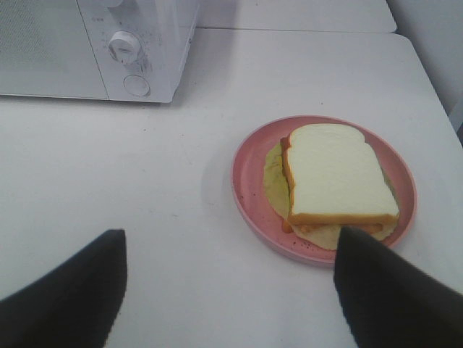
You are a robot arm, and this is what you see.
Input: Measured only along the gripper's pointing direction, how far away from the fingertips is the pink plate at (250, 181) in cm? Return JSON.
Output: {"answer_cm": 30.1}
Input: How far left/right must the TCP travel to sit in line with the pink plate at (250, 181) in cm? Return JSON. Positive means right.
Output: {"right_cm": 3.0}
